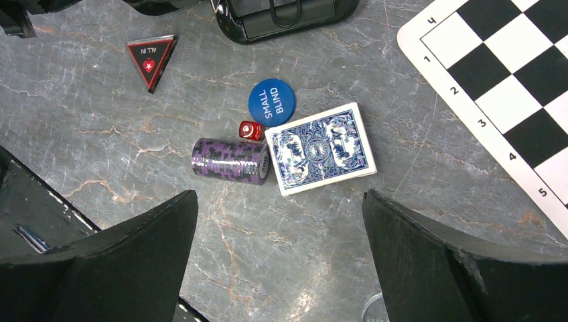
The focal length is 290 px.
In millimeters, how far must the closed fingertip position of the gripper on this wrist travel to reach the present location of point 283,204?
146

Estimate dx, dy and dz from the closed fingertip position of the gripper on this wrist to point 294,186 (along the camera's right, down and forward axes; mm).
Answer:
(13, 6, 122)

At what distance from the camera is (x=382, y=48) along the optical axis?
0.272 meters

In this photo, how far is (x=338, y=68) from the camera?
28.2cm

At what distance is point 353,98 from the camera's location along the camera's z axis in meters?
0.278

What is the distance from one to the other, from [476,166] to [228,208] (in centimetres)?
23.9

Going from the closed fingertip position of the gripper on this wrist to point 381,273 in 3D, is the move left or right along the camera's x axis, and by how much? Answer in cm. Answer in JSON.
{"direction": "right", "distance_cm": 4.3}

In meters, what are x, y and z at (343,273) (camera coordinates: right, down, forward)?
(0.059, 0.107, 0.279)

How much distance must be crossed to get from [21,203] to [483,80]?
53.9 cm

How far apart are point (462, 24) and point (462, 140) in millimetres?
103

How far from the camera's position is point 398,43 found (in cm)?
26.8

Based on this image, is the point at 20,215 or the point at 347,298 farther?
the point at 20,215

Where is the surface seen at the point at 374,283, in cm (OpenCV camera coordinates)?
(8.6, 11.5, 27.2)

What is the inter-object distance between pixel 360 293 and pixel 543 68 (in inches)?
9.96

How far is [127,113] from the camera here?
0.337 meters

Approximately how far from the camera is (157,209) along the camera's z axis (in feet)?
0.366

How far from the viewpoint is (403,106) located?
10.54 inches

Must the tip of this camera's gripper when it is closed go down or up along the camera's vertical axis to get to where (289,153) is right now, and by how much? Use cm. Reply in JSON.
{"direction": "up", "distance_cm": 2.4}

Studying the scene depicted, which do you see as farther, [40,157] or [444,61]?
[40,157]

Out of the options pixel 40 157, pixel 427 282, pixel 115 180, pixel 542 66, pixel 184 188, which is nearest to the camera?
pixel 427 282

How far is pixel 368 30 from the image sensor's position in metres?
0.275

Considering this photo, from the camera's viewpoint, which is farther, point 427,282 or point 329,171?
point 329,171

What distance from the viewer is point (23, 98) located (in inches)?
14.69

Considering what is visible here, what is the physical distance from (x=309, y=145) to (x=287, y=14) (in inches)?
4.93

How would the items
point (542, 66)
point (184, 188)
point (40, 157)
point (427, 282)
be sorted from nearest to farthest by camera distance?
point (427, 282) < point (542, 66) < point (184, 188) < point (40, 157)

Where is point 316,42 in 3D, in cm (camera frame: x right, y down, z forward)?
(3.4, -11.8, 28.7)

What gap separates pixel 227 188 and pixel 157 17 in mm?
211
